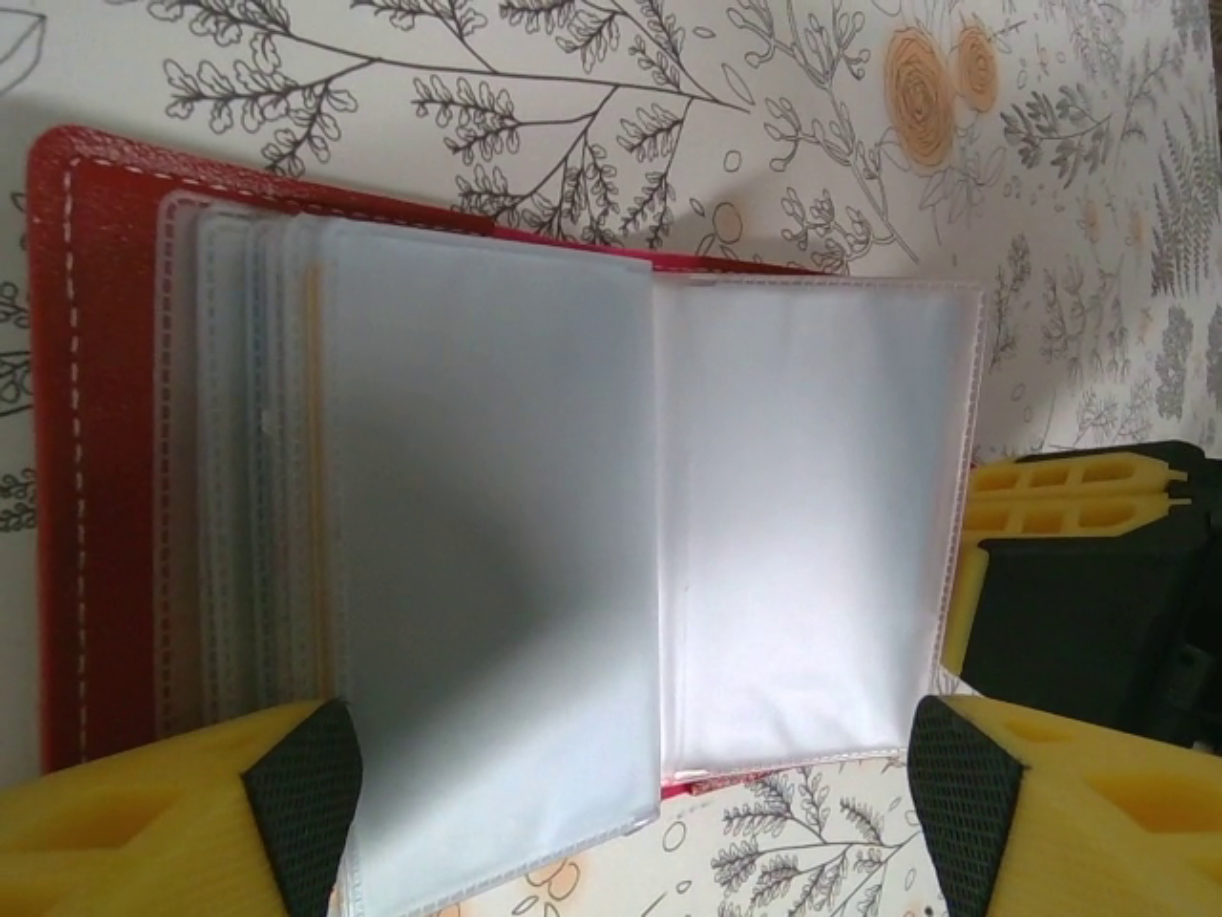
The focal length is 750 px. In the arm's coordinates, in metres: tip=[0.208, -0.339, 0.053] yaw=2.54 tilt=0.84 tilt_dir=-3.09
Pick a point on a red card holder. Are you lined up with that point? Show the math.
Red card holder: at (96, 459)
Spot straight below the gripper: (542, 698)
Gap right in the image ≈ -0.052 m
Gap up in the image ≈ 0.036 m
Image right, in the arm's axes = (cos(yaw), sin(yaw)) = (cos(2.54), sin(2.54)) = (-0.824, 0.566)
Image up, in the arm's axes = (-sin(yaw), cos(yaw)) = (-0.566, -0.824)
Move = gap right × image right + gap up × image up = -0.052 × (-0.824, 0.566) + 0.036 × (-0.566, -0.824) = (0.022, -0.059) m
Goal = tip + move = (0.208, -0.339) + (0.022, -0.059) = (0.230, -0.398) m
Distance to move = √(0.022² + (-0.059)²) = 0.063 m
Lined up (within 0.02 m)? 0.063 ≥ 0.02, so no
